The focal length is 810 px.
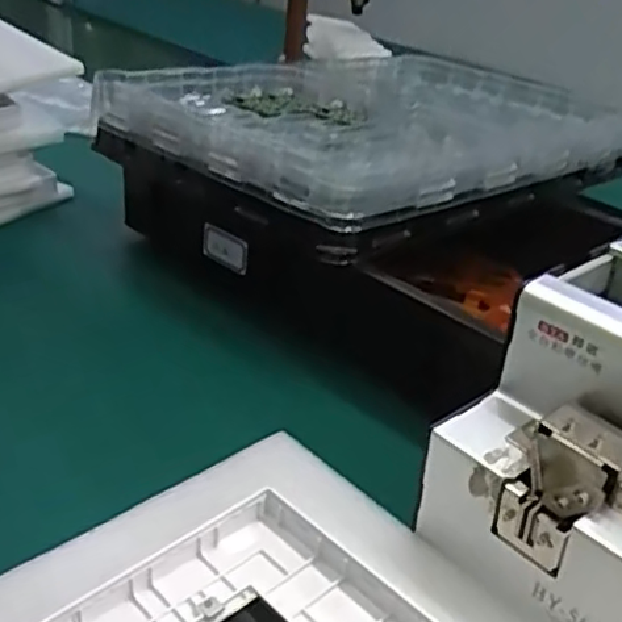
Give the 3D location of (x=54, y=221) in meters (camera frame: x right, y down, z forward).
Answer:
(-0.285, -0.099, 0.888)

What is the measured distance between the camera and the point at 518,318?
418mm

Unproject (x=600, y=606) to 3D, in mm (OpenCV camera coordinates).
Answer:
(131, 134, 368)

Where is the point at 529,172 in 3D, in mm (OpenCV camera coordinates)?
(189, -119, 701)

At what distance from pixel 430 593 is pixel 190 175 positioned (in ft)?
1.278

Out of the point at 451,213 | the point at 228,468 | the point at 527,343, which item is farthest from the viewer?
the point at 451,213

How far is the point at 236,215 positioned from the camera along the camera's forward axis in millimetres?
634

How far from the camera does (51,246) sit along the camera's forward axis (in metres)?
0.848

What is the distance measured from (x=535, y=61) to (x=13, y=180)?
2.917ft

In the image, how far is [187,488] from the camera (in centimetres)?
47.2

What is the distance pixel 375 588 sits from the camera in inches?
15.71

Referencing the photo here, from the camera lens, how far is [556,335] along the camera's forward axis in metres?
0.409

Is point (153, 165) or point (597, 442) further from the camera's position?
point (153, 165)

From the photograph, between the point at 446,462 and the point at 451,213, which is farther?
the point at 451,213

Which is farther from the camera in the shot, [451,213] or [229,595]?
[451,213]

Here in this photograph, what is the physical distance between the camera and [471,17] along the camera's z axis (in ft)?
4.437

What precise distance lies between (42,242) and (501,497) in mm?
615

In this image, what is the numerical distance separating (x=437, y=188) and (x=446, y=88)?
427 mm

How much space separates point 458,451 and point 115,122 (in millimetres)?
477

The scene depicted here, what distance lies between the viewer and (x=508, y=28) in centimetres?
132.9

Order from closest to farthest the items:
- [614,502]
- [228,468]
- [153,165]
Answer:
[614,502]
[228,468]
[153,165]

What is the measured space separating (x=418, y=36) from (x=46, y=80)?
2.590 feet

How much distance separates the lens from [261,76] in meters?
0.889
